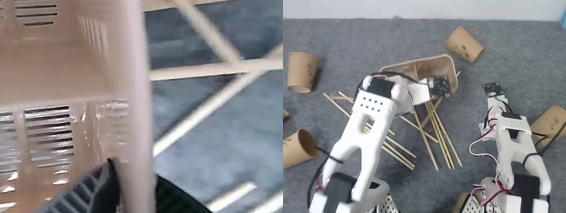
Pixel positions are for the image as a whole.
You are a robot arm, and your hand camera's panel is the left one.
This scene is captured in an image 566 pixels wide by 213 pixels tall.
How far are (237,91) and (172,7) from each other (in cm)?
5.4

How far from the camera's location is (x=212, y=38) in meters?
0.206

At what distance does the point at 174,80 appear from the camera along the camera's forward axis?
0.714ft

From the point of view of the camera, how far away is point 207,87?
8.37 inches

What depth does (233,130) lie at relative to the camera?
213 millimetres

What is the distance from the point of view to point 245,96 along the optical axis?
207 mm

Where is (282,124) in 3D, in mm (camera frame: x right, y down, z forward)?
(72, 9, 204)

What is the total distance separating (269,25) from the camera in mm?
196

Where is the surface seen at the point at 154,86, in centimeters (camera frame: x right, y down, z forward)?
(0.7, -1.1, 22.2)

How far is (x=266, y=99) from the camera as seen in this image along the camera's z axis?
20.4 centimetres

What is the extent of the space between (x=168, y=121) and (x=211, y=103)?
2.7 centimetres

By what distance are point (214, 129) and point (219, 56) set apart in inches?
1.54

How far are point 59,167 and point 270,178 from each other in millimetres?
122

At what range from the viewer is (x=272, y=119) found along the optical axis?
8.08 inches
